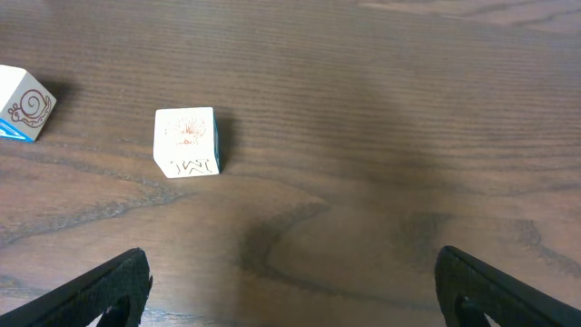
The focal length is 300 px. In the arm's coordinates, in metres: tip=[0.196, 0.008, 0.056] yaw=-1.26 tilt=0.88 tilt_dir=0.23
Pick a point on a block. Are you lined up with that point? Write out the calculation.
Block: at (27, 101)
Spot straight below the gripper: (274, 283)
Gap right in the picture ≈ -0.140 m
Gap up in the picture ≈ 0.088 m
Picture right, in the arm's axes = (cos(yaw), sin(yaw)) = (cos(-1.26), sin(-1.26)) = (0.306, -0.952)
Picture up, in the arm's axes = (-sin(yaw), cos(yaw)) = (0.952, 0.306)
Move = gap right × picture right + gap up × picture up = -0.140 × (0.306, -0.952) + 0.088 × (0.952, 0.306) = (0.041, 0.160) m
New position = tip + move = (0.196, 0.008) + (0.041, 0.160) = (0.237, 0.168) m
Distance to move = √(0.041² + 0.160²) = 0.165 m
Lined up (within 0.02 m)? 0.165 ≥ 0.02, so no
